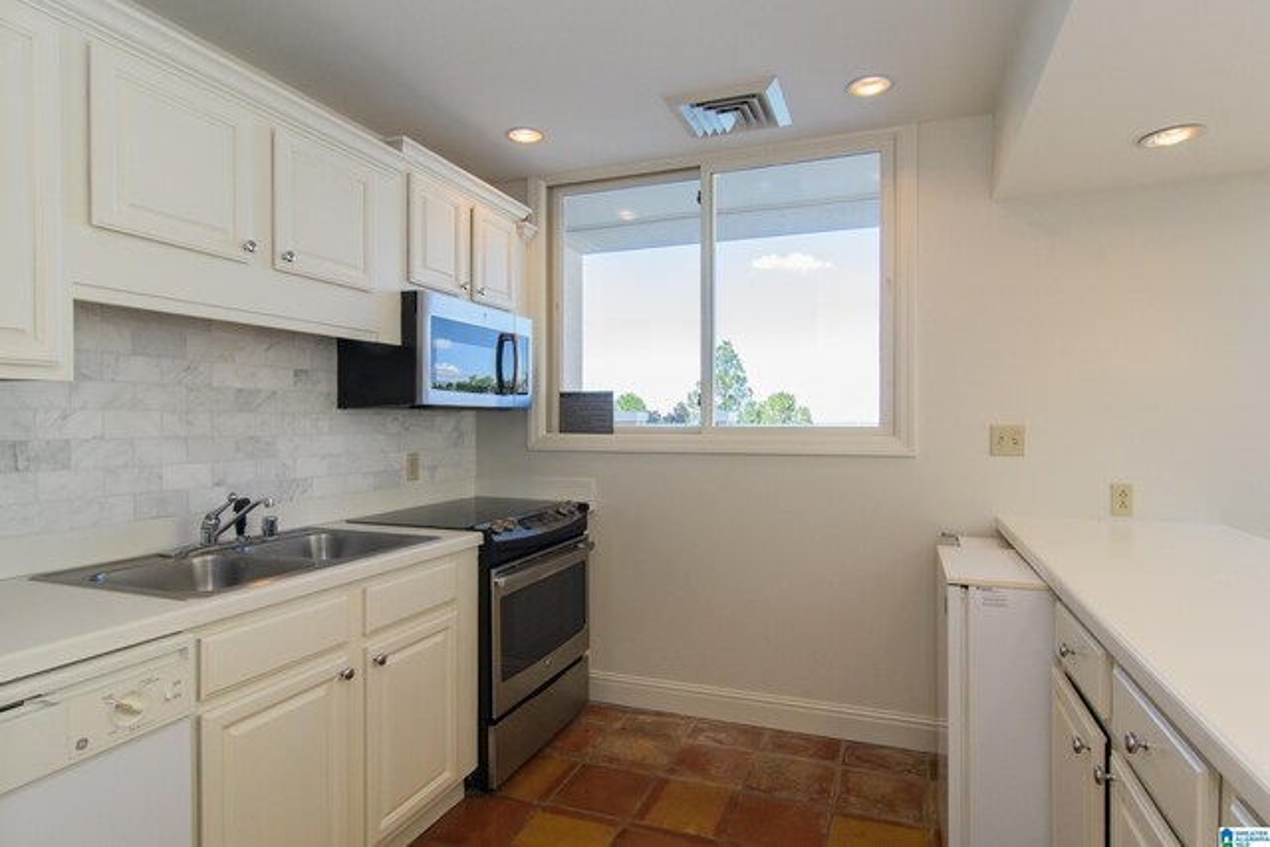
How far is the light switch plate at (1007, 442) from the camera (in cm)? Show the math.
Edge pixels: (989, 440), (1026, 440)
Physical span ≈ 13.9 cm
Apparent span = 1026 - 989 = 37 px
Focal length ≈ 700 px
Distance from the camera = focal length * physical span / apparent span = 700 * 13.9 / 37 = 263.0 cm
